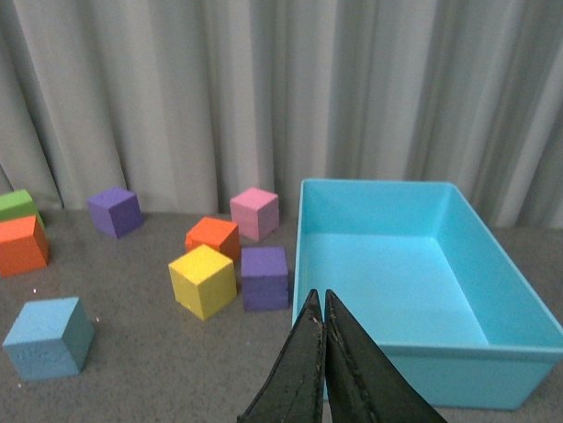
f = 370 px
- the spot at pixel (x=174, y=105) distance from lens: 60.9 cm
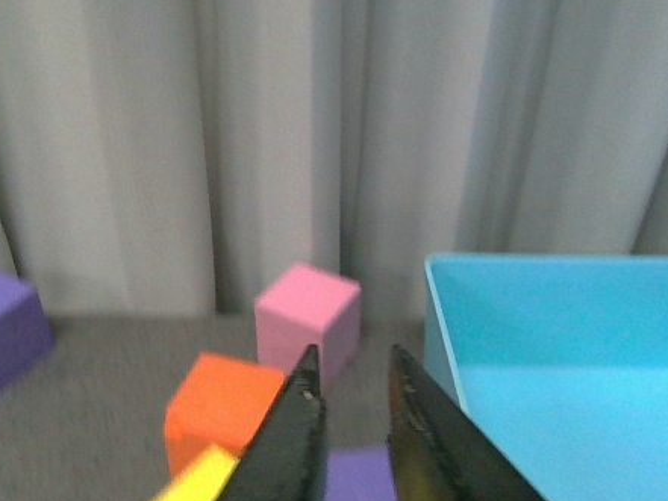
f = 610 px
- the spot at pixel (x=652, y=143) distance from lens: 47.8 cm
